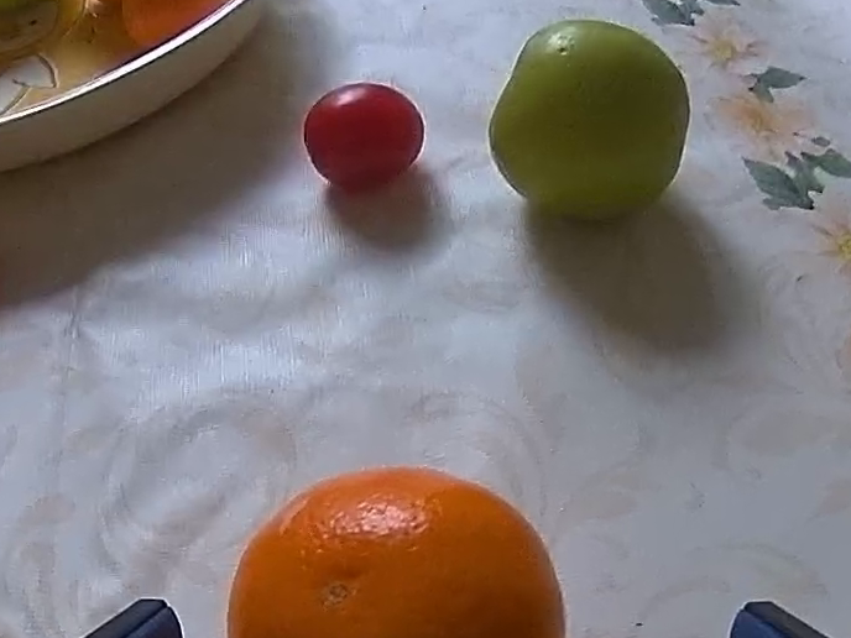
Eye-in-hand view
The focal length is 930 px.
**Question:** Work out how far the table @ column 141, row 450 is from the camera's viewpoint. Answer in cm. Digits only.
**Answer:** 20.4

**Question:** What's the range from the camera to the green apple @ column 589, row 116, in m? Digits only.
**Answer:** 0.210

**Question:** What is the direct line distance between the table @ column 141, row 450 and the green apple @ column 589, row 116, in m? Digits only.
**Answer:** 0.130

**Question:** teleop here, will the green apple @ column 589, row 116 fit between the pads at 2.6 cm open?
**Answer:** Nope.

